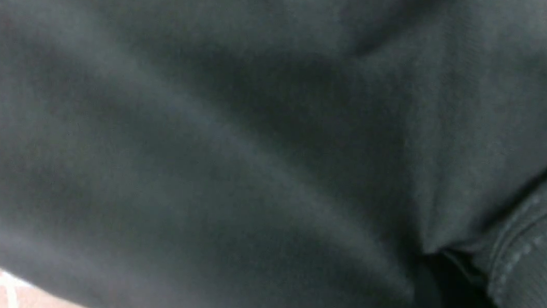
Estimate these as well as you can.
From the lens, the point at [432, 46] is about 13.4 centimeters away.
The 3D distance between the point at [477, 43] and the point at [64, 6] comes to 11.9 centimeters.
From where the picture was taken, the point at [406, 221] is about 14.4 centimeters away.
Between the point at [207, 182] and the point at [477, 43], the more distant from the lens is the point at [207, 182].
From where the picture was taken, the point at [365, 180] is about 14.6 centimeters away.
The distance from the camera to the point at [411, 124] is 14.1 centimeters.
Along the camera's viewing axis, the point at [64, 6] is 14.1 centimeters out.
